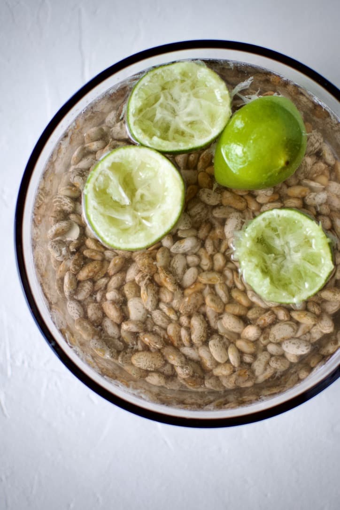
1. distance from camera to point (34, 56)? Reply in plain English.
15.0 inches.
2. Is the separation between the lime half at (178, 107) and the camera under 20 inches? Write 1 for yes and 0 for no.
1
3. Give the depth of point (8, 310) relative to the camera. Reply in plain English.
15.0 inches from the camera.
